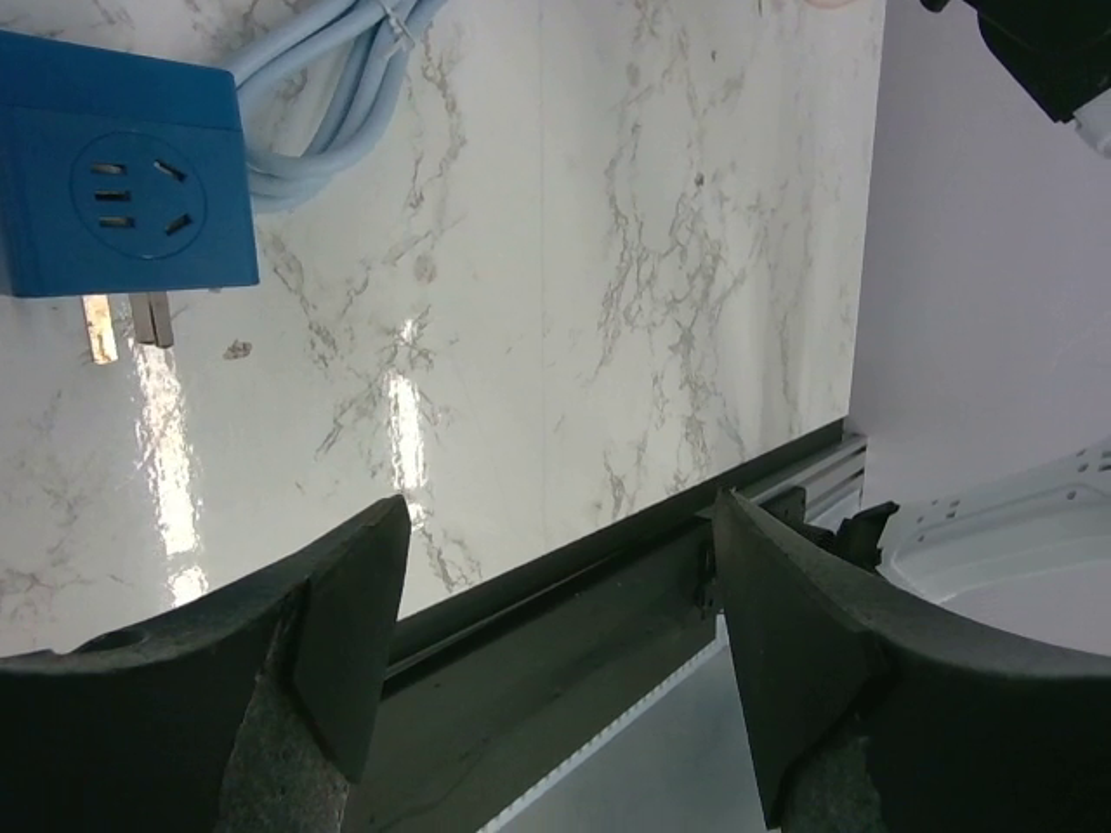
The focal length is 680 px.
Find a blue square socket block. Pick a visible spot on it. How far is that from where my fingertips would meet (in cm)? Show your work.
Where the fingertips would meet: at (557, 504), depth ≈ 14.9 cm
Blue square socket block: at (125, 198), depth ≈ 17.1 cm
Forward = object depth - fingertip depth = 17.1 - 14.9 = 2.2 cm
Right of the fingertips ≈ -11.0 cm
Down from the fingertips ≈ -7.5 cm
Distance = sqrt(forward^2 + right^2 + down^2) = sqrt(2.2^2 + (-11.0)^2 + (-7.5)^2) = 13.5 cm
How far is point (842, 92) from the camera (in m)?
0.639
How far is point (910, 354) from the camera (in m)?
0.795
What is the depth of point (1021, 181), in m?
0.693
